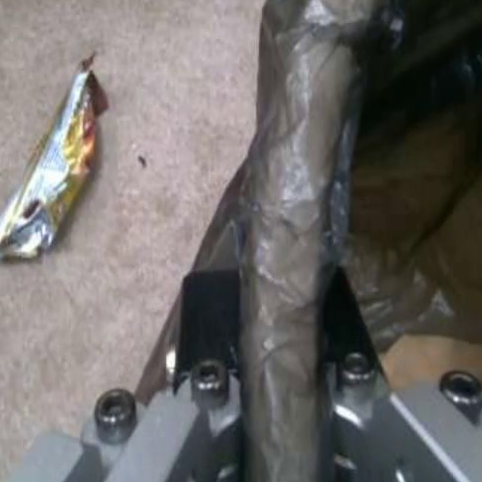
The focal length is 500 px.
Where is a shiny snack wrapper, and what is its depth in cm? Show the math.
Position in the image: (60, 166)
Endpoints: (11, 258), (101, 89)
Size in the image = sqrt((101 - 11)**2 + (258 - 89)**2) = 191 px
Actual size ~ 18.4 cm
Depth = focal length * actual size / size in the image = 500 * 18.4 / 191 = 48.2 cm
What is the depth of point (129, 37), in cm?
62.7
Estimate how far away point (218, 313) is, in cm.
12.0
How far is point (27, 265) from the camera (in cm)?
44.9
